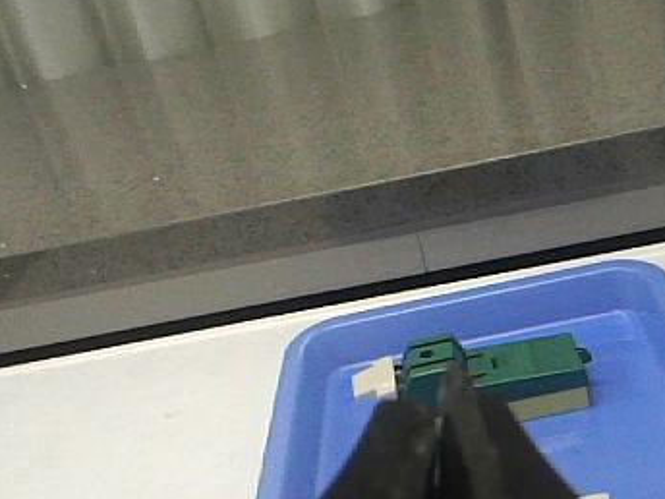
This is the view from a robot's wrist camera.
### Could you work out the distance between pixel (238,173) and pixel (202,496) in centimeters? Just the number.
30.9

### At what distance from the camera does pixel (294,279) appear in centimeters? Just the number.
76.0

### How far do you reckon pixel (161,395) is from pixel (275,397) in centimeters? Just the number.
13.3

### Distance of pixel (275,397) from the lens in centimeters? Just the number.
60.4

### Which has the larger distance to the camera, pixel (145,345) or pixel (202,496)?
pixel (145,345)

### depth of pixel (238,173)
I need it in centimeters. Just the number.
81.0

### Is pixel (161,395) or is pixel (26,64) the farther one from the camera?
pixel (26,64)

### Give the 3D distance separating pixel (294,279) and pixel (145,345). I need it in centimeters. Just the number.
13.0

